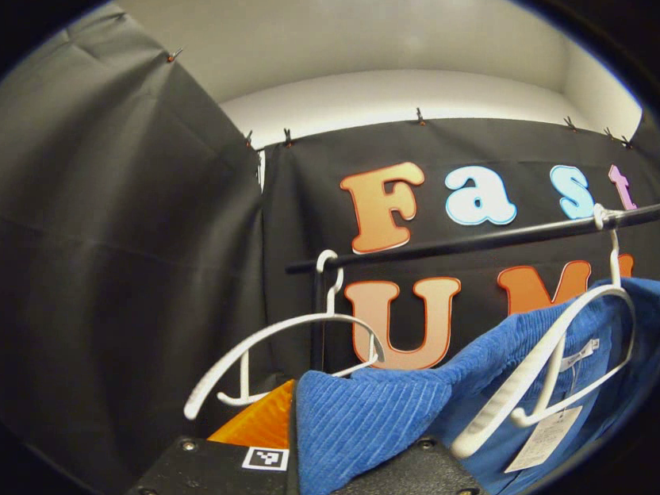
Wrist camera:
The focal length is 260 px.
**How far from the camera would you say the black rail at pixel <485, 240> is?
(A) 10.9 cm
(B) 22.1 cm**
(B)

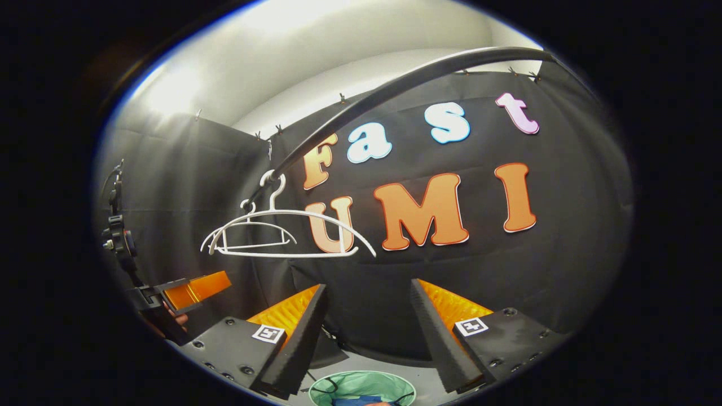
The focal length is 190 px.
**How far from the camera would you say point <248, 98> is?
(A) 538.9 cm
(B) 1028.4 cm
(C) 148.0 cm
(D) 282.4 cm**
(C)

